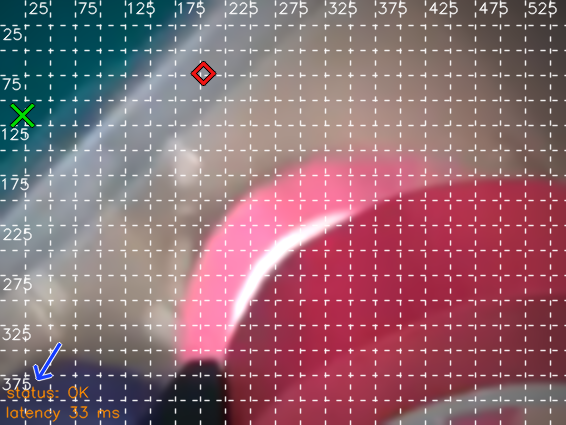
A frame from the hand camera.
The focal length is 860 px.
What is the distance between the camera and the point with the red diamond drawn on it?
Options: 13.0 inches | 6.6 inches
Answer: 6.6 inches
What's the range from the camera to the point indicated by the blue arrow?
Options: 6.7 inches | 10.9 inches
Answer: 6.7 inches
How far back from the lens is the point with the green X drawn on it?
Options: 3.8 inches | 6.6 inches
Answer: 6.6 inches
